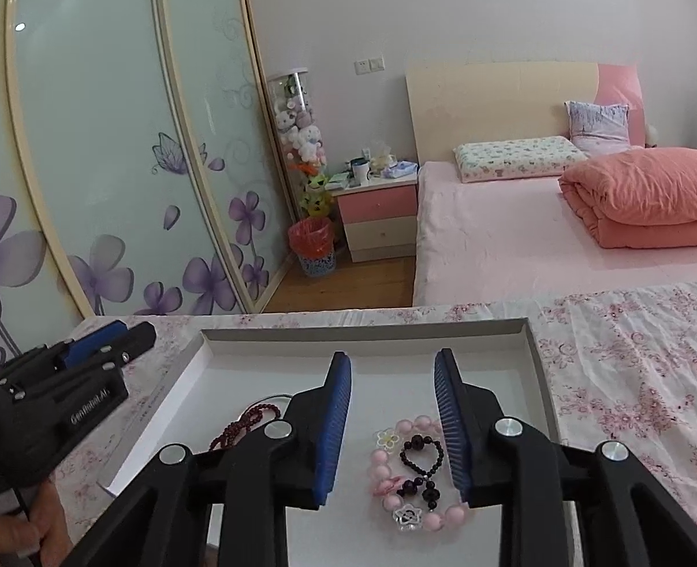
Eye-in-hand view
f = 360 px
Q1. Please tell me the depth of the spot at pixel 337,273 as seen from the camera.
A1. 2.05 meters

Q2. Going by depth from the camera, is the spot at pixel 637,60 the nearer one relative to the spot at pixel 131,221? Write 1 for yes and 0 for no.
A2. 0

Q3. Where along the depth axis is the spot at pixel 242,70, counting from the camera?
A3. 1.76 meters

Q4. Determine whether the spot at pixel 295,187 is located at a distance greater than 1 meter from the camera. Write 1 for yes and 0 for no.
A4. 1

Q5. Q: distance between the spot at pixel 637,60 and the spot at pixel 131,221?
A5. 2.82 meters

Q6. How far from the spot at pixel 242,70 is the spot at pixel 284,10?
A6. 0.48 meters

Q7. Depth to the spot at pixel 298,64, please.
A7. 1.88 meters

